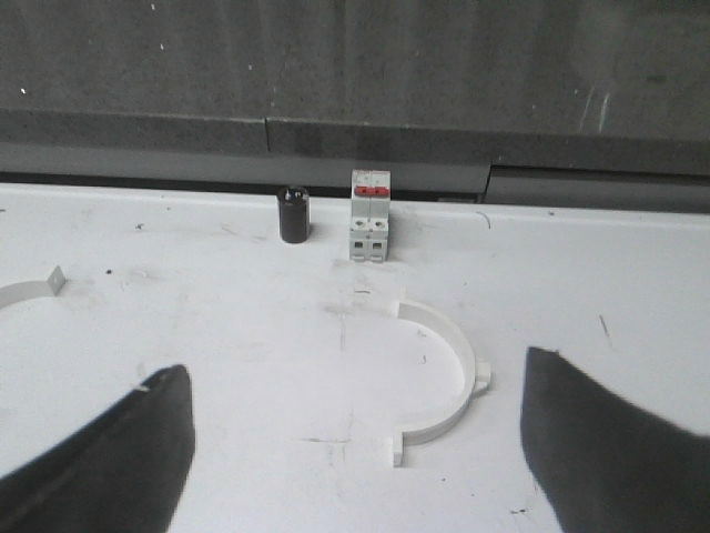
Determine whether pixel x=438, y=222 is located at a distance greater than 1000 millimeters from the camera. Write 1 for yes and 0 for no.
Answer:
0
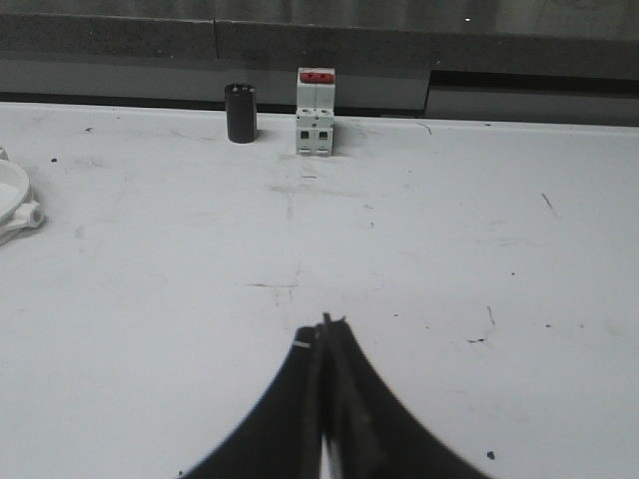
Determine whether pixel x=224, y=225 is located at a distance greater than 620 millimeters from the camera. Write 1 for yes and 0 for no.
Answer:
0
